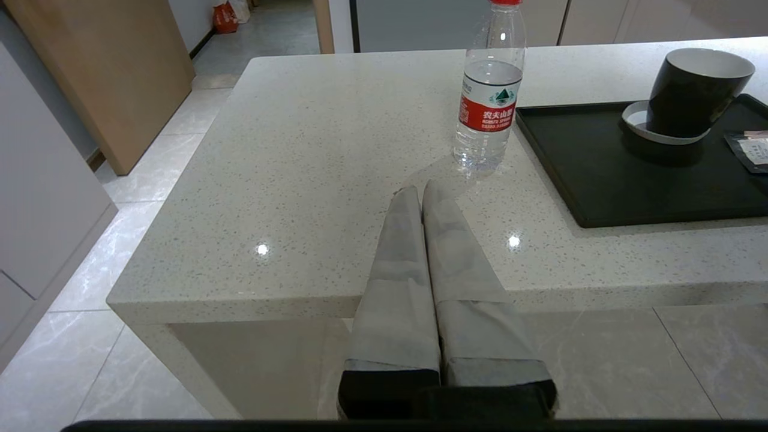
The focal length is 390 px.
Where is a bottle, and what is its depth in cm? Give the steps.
Location: (489, 96)
Edge pixels: (461, 84), (518, 92)
Size in the image = sqrt((518 - 461)^2 + (92 - 84)^2) = 58 px
True size: about 6.1 cm
Distance = focal length * true size / size in the image = 390 * 6.1 / 58 = 41.0 cm
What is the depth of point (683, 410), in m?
1.07
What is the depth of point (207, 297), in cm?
36.7
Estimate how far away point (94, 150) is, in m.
2.08
